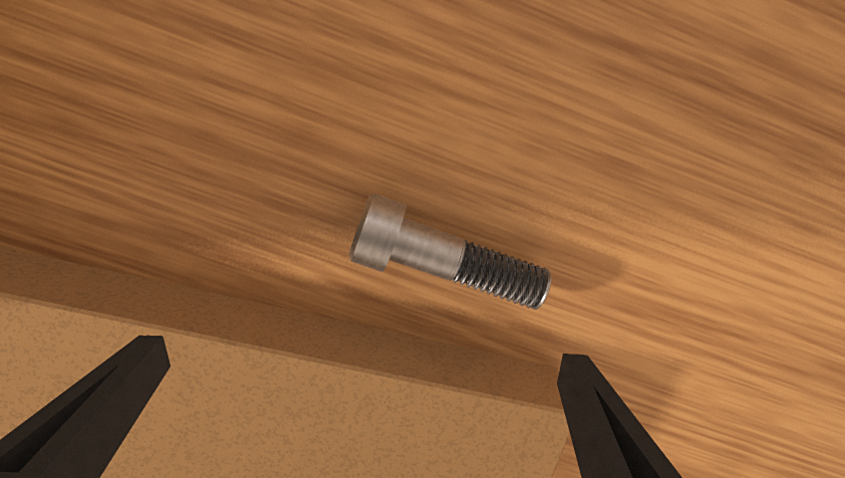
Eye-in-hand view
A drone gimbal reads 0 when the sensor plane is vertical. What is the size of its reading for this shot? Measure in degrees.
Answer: 72
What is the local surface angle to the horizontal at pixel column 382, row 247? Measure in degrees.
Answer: 2
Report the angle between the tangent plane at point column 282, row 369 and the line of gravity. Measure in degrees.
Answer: 90
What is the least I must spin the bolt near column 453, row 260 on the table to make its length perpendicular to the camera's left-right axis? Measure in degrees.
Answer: 68
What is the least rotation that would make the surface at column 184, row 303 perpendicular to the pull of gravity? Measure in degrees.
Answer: 90
